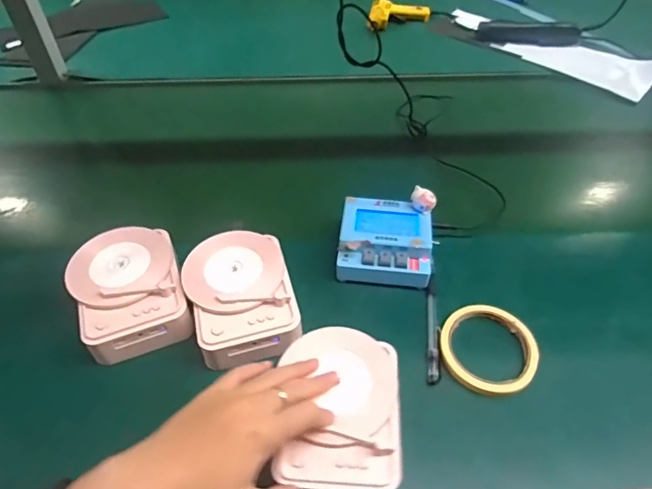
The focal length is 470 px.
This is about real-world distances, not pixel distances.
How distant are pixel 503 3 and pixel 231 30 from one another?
0.63m

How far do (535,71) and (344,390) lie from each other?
2.424ft

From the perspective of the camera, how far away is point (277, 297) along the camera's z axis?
44.5cm

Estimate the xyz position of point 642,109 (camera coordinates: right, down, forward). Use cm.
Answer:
(54.5, -23.2, 79.3)

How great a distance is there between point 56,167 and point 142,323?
0.47m

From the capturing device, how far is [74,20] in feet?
3.21

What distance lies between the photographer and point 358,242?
500 millimetres

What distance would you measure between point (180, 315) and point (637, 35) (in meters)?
1.06

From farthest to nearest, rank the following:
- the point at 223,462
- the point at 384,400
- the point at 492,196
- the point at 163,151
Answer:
the point at 163,151 → the point at 492,196 → the point at 384,400 → the point at 223,462

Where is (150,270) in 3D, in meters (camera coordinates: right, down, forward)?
(-0.179, 0.027, 0.475)

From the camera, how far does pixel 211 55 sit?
0.96m

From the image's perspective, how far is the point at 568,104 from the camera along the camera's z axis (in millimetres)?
830

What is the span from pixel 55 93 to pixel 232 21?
0.41m

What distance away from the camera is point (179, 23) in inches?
40.66

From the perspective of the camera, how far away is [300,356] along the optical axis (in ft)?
1.35

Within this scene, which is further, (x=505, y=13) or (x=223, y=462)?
(x=505, y=13)

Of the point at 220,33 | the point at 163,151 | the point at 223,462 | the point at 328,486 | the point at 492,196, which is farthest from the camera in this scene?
the point at 220,33

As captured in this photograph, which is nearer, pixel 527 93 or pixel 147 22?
pixel 527 93

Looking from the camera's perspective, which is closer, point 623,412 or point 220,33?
point 623,412

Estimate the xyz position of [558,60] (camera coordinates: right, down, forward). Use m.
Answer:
(0.440, -0.347, 0.871)

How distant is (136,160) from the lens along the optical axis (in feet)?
2.56

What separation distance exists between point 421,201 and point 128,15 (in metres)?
0.88

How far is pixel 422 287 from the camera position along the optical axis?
0.51m
